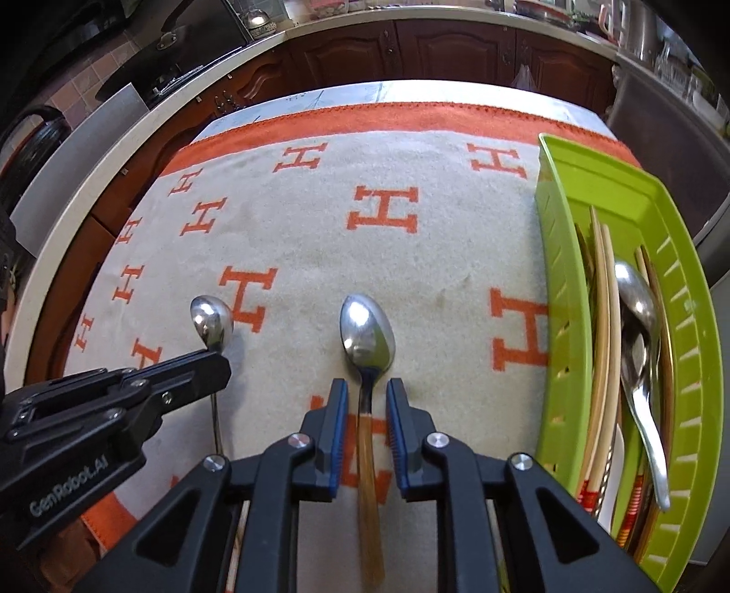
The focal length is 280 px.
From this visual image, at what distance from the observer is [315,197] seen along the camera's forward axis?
195 millimetres

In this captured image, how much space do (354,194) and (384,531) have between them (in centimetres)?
20.7

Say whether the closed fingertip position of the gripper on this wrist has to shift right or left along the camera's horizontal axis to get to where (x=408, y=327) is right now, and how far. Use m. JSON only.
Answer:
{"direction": "right", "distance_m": 0.020}

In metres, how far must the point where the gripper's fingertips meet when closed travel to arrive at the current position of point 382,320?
0.034

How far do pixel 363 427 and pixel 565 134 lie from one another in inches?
13.09

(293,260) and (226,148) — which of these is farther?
(226,148)

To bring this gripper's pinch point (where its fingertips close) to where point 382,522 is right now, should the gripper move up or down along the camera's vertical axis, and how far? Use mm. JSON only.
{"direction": "down", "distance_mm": 59}

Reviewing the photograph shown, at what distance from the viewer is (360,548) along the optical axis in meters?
0.097

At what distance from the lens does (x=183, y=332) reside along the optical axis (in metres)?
0.167

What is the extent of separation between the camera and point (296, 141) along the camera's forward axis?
0.800 ft

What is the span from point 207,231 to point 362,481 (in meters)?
0.224

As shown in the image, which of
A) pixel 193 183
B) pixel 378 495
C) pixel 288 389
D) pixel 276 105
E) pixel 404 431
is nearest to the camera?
pixel 404 431

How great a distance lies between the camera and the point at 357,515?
10.5 centimetres

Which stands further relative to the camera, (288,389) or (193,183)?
(193,183)

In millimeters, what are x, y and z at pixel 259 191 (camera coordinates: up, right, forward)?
(107, -93, 214)

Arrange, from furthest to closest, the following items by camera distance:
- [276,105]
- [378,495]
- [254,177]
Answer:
[276,105] → [254,177] → [378,495]

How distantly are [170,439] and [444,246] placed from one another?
0.698 ft

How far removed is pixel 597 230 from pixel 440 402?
141 millimetres

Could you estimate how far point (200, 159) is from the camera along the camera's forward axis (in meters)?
0.288

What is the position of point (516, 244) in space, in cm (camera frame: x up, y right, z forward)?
(4.3, 9.1, 14.9)

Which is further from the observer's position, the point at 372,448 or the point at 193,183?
the point at 193,183

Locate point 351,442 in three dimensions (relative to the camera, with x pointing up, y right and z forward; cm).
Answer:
(-6.0, -0.7, 12.1)

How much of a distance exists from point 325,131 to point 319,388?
0.250 metres

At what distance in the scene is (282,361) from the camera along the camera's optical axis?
0.474ft

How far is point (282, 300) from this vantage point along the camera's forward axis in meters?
0.160

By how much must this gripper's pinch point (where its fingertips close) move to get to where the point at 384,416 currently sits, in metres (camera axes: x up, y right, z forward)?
(-0.011, 0.008, -0.006)

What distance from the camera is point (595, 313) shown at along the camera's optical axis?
0.109 metres
